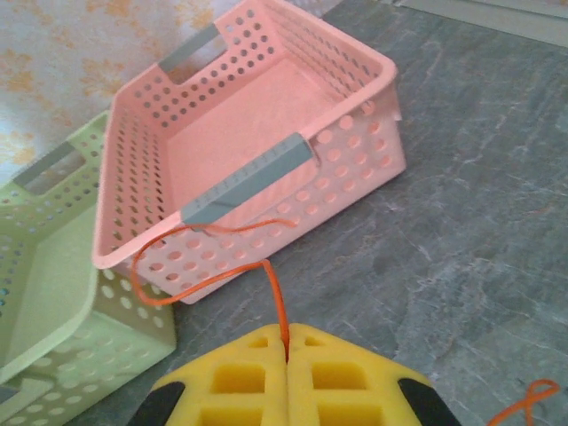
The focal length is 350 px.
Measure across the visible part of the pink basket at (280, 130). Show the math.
Actual span: about 20.5 cm
Edges: (96, 230), (376, 52)
Apparent span = sqrt((376 - 96)^2 + (230 - 52)^2) = 332 px
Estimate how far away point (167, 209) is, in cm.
33.2
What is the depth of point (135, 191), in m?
0.30
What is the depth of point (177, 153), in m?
0.42
